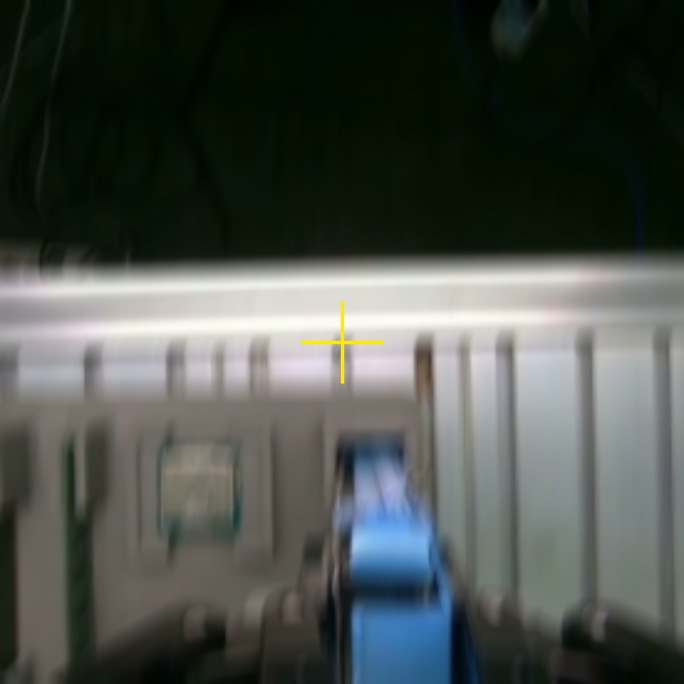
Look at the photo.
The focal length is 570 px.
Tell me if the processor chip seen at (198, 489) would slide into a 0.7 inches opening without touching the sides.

no

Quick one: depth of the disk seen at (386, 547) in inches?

4.9

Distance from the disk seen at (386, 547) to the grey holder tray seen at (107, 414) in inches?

7.2

